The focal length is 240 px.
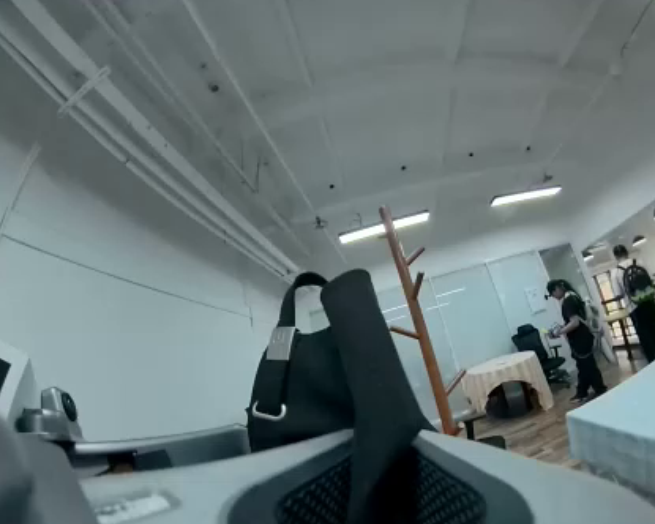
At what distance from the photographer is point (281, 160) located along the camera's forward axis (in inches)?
80.33

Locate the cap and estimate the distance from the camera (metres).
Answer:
(292, 378), 0.123 metres

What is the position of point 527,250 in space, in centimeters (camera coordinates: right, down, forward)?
(364.8, -37.8, 347.3)

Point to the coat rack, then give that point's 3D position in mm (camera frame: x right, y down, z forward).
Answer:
(414, 299), at (227, 95, 593)

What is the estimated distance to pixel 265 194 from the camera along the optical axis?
10.988 feet

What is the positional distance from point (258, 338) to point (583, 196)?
623.8cm

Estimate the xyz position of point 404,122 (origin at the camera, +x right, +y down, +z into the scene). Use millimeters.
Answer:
(839, -1714, 2648)

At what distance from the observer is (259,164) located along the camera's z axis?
2901 mm

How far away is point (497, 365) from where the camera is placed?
2.362 meters

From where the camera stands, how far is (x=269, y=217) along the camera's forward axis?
3688 millimetres

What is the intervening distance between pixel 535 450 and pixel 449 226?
3.766 m

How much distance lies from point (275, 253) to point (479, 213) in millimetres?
3723

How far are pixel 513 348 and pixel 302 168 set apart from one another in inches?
165.49

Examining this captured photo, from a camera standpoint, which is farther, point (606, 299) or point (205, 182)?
point (606, 299)

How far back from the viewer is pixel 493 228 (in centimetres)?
382.7

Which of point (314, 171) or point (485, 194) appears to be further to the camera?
point (485, 194)

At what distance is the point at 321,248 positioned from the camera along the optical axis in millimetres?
4468

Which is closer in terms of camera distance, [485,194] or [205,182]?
[205,182]

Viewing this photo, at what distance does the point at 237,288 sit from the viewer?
2870mm
